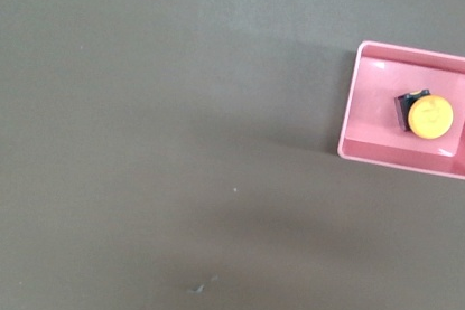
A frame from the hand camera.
(1) Teleop here, how wide is the yellow cap at 431,112 so I can set the jaws, in inches?
Solution: 1.6 inches.
(2) How far into the scene is the yellow cap at 431,112, counting from the camera, in inches?
Solution: 15.3 inches.
